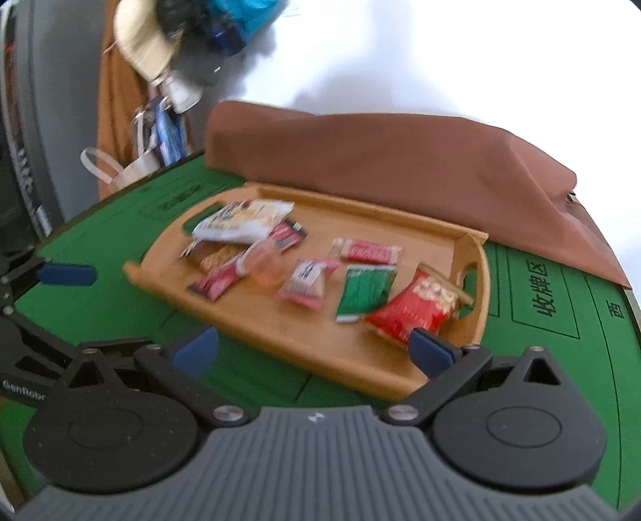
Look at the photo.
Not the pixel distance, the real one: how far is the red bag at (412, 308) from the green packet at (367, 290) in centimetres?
That's roughly 5.1 centimetres.
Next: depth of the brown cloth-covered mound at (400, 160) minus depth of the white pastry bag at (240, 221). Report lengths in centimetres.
Just about 12.3 centimetres.
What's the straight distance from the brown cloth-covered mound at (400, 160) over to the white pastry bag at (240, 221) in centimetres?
Roughly 27.9 centimetres.
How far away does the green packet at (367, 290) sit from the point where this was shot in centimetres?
Its depth is about 26.3 centimetres.
